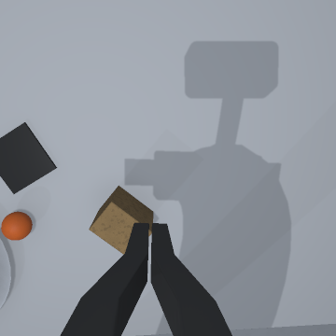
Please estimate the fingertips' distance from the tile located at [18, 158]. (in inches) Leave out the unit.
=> 12
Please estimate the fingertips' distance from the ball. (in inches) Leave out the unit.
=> 12
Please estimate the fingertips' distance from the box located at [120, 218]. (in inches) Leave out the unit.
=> 8
